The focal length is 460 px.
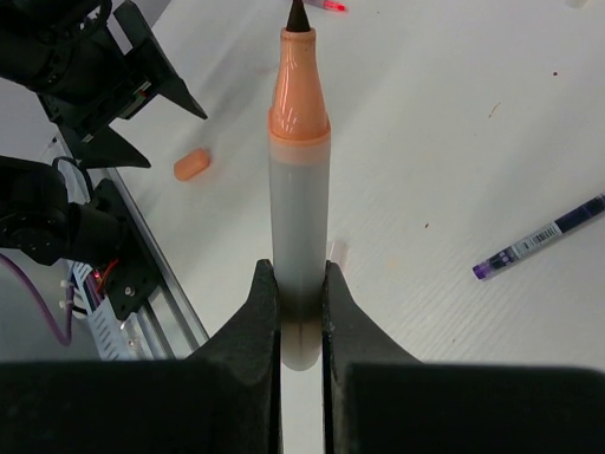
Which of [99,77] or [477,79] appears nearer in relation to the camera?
[477,79]

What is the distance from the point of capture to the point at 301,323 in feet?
0.413

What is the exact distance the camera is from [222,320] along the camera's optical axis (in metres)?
0.427

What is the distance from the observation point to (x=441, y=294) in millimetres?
317

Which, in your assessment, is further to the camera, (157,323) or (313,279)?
(157,323)

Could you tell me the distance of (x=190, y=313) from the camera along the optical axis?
17.83 inches

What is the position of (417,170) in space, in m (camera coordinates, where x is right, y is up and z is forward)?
(0.089, 0.043, 0.353)

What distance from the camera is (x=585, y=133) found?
0.951 feet

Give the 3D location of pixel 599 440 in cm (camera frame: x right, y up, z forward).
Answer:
(2.1, -1.5, 3.2)

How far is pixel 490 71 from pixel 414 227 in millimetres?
131

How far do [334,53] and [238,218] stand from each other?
0.605 feet

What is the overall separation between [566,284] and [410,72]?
0.681 ft

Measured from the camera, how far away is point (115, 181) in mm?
602

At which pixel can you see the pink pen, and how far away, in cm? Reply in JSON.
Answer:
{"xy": [313, 0], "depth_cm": 46.9}

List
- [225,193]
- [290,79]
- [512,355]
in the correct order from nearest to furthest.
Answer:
1. [290,79]
2. [512,355]
3. [225,193]

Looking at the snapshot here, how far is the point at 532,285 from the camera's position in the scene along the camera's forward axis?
28.5 cm

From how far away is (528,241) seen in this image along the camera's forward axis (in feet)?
0.937
